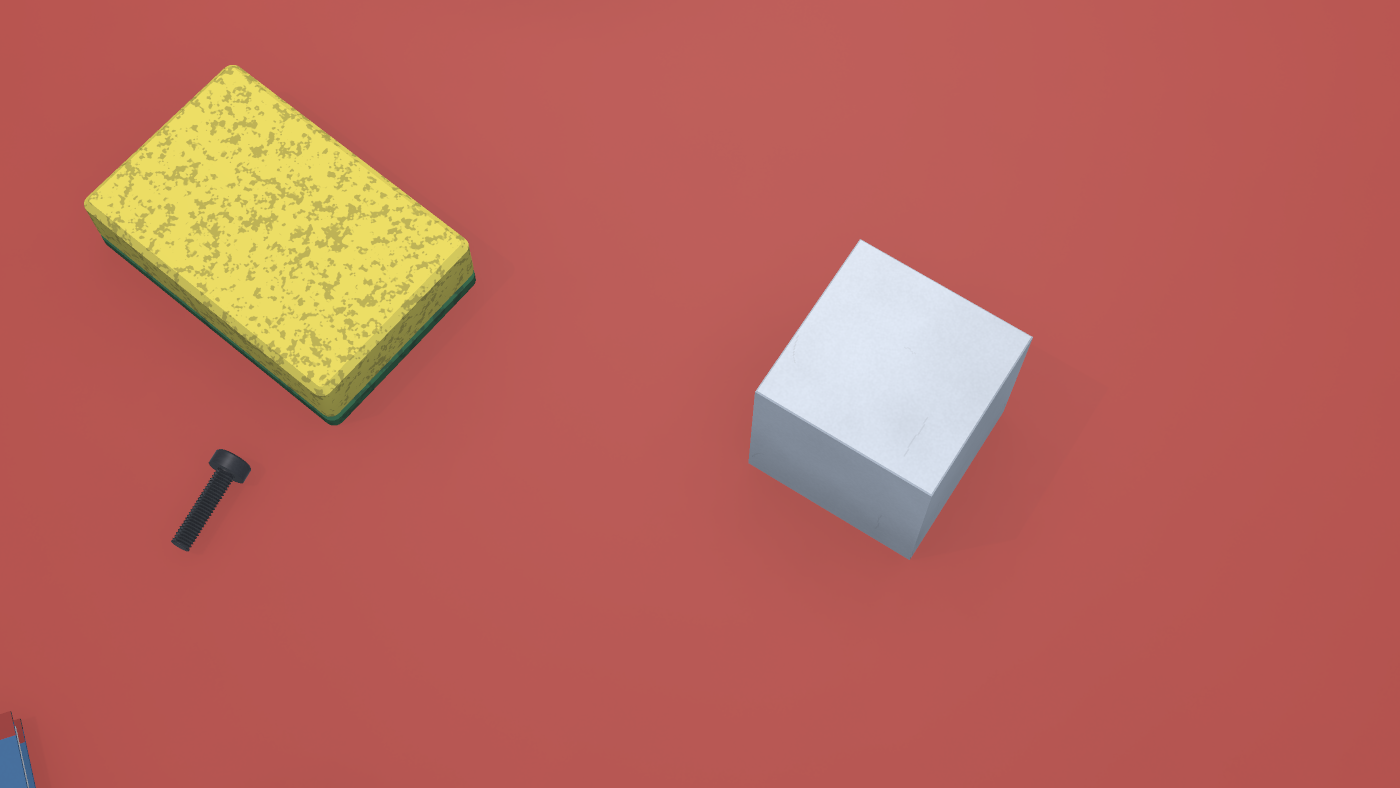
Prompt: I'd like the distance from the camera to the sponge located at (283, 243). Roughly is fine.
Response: 58 cm

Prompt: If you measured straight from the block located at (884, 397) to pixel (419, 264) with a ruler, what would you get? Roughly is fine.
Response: 14 cm

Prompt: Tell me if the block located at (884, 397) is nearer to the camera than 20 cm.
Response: no

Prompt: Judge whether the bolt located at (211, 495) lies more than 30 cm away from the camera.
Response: yes

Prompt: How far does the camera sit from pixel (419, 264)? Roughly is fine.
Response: 58 cm

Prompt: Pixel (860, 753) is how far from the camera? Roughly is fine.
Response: 55 cm

